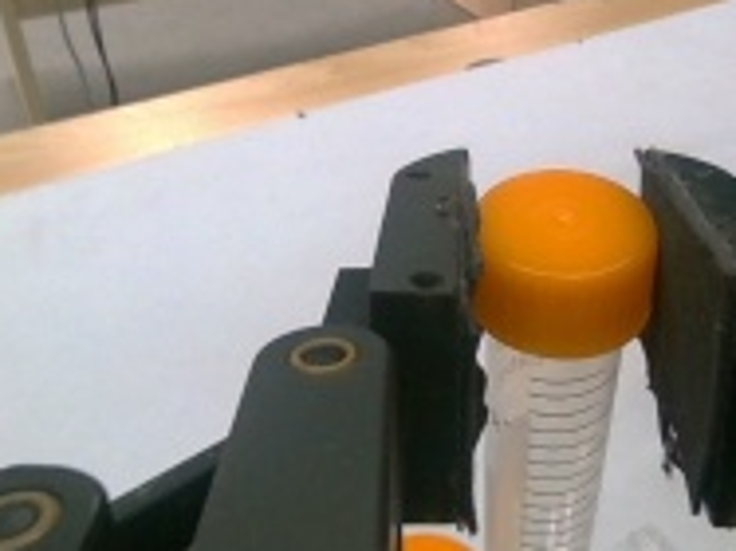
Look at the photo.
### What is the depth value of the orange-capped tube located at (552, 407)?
10.5 cm

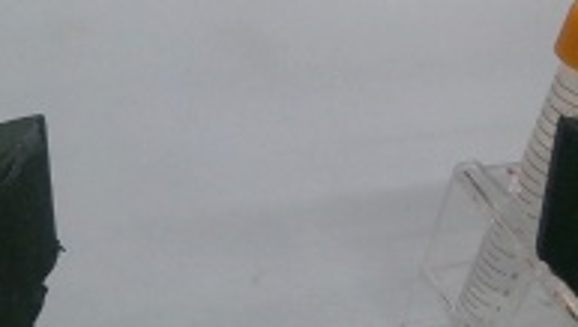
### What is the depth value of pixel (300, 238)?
24.4 cm

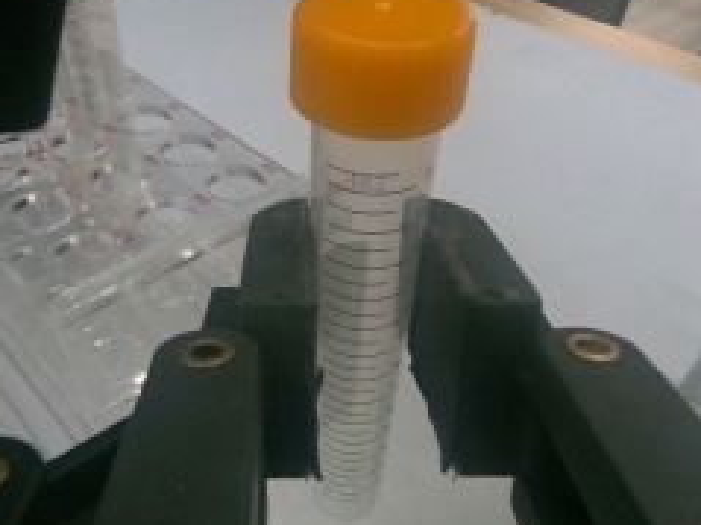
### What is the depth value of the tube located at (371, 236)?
7.7 cm

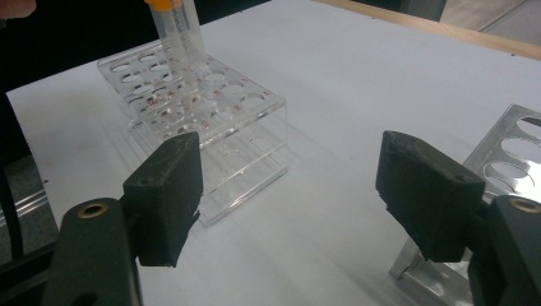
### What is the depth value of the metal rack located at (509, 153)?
13.4 cm

